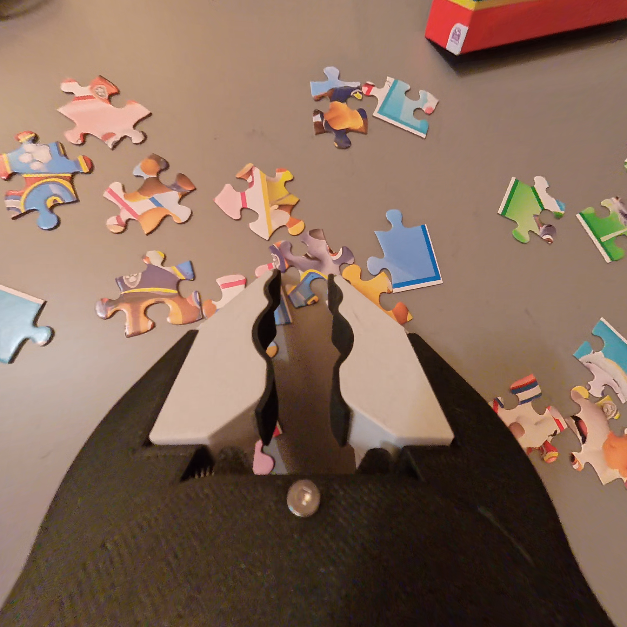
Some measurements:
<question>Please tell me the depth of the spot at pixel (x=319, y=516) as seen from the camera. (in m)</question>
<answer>0.050 m or so.</answer>
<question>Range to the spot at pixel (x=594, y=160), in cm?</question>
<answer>Estimated at 19.5 cm.</answer>
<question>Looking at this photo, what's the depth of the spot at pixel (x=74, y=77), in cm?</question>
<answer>I'd estimate 16.1 cm.</answer>
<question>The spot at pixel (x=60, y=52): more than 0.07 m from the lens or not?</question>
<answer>yep</answer>
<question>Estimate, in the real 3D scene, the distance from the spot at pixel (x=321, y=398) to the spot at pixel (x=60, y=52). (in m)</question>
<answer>0.254 m or so.</answer>
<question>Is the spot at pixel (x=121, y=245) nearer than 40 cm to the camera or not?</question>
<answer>yep</answer>
